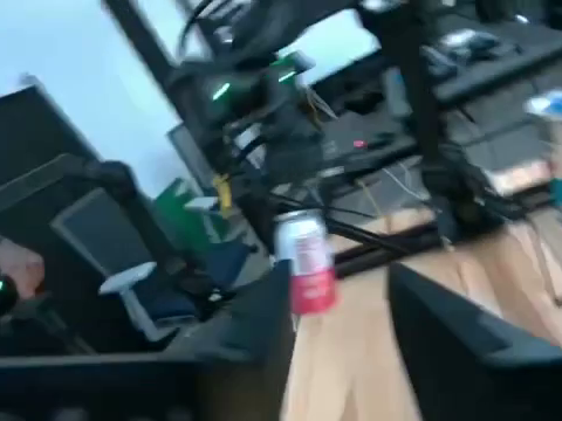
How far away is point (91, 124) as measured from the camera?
2893mm

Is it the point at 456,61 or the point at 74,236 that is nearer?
the point at 456,61

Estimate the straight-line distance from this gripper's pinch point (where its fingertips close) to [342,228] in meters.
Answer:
0.63

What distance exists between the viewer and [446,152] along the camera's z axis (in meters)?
0.61

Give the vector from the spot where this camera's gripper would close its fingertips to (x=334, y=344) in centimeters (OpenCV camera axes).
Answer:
(7.1, 20.8, 53.0)

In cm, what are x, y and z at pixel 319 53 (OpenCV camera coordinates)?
(30.7, -125.2, 300.4)

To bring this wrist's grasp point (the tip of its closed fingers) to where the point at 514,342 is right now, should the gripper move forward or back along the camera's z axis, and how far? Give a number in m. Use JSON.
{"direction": "back", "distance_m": 0.049}

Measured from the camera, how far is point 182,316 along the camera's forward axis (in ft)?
6.18

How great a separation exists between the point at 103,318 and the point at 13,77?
1753 mm

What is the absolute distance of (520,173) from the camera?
2.439ft

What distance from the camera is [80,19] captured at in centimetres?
280.6

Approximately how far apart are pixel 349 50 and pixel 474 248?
2708 millimetres

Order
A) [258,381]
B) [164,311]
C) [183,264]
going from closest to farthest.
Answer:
1. [258,381]
2. [183,264]
3. [164,311]

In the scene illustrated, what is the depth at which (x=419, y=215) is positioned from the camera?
817mm

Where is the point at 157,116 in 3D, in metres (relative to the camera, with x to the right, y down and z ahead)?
(-0.991, -0.763, 3.167)

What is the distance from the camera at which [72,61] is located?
281.7 centimetres

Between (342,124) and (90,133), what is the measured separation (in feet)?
7.12

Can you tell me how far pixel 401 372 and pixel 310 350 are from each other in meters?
0.18

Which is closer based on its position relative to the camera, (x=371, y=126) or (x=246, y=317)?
(x=246, y=317)

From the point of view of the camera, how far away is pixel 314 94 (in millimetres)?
3005

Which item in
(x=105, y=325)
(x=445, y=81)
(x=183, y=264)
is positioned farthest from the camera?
(x=105, y=325)

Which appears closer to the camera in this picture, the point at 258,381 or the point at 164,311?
the point at 258,381

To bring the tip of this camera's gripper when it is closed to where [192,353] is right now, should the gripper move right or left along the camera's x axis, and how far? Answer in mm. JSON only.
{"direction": "left", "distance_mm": 33}

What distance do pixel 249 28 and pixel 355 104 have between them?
45.22 inches

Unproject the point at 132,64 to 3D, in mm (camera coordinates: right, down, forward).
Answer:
(-1132, -1123, 3020)

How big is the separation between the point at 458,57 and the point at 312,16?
0.80m

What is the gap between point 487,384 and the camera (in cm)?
5.6
